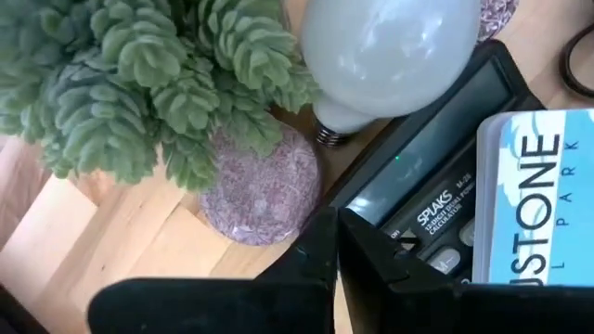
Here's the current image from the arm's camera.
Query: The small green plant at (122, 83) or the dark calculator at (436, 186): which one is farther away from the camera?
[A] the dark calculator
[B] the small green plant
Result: [A] the dark calculator
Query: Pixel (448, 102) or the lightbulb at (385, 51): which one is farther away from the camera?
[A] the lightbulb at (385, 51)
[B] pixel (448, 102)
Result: [B] pixel (448, 102)
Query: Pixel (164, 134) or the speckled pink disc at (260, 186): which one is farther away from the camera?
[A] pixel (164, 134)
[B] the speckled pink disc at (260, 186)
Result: [B] the speckled pink disc at (260, 186)
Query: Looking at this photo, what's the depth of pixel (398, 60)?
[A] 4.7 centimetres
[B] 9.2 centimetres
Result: [B] 9.2 centimetres
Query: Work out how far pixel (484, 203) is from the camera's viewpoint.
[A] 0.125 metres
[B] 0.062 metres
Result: [A] 0.125 metres
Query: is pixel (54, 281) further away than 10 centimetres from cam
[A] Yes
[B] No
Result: [A] Yes
